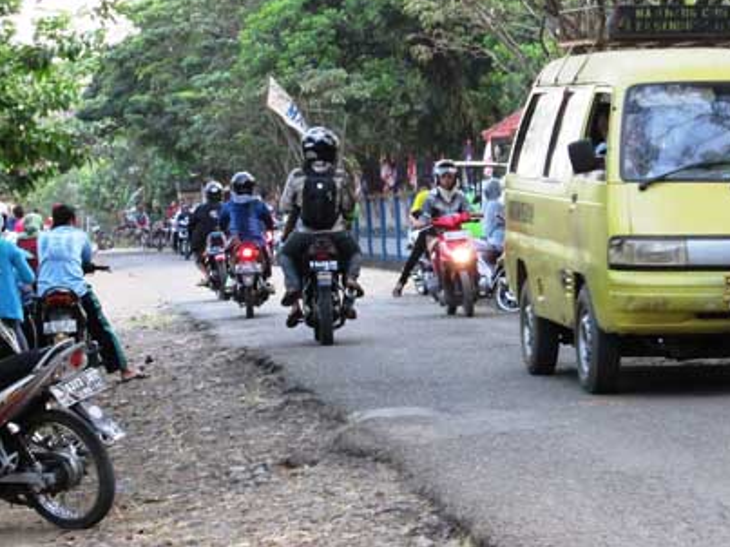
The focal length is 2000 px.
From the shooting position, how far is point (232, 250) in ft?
80.8

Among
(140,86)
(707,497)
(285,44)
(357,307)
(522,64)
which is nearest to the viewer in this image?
(707,497)

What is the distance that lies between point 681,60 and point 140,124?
49.0 metres

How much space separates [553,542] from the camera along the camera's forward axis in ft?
26.2

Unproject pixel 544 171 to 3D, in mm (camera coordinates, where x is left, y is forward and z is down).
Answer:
(-1309, 14538, -747)

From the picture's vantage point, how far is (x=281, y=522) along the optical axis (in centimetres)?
988

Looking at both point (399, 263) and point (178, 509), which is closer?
point (178, 509)

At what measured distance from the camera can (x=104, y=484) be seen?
992 cm

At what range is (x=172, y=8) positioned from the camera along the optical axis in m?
54.0

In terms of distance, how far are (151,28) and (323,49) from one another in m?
12.8

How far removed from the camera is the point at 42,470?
9.95 metres

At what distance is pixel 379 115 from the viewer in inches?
1768

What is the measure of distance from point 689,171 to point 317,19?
1284 inches

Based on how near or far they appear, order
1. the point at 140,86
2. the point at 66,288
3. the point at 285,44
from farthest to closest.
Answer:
the point at 140,86, the point at 285,44, the point at 66,288

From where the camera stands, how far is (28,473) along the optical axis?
9.96 metres

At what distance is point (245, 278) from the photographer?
955 inches

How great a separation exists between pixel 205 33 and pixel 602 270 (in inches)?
1645

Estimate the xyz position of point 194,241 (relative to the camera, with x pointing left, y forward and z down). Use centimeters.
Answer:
(253, 2981, -47)

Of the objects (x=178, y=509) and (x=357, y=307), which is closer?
(x=178, y=509)

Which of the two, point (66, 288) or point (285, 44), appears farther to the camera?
point (285, 44)

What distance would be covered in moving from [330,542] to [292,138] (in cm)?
4328

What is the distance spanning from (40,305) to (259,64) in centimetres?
2983

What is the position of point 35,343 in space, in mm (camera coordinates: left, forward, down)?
(2895, 17653, 613)
